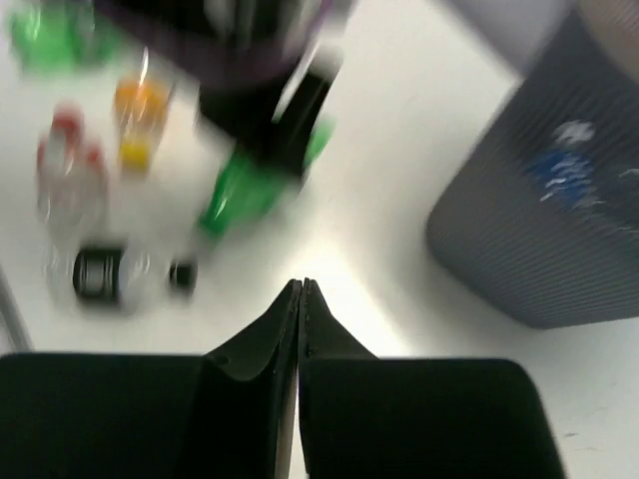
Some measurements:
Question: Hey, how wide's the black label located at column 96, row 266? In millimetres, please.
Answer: 40 mm wide.

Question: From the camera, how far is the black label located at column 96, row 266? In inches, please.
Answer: Approximately 13.7 in.

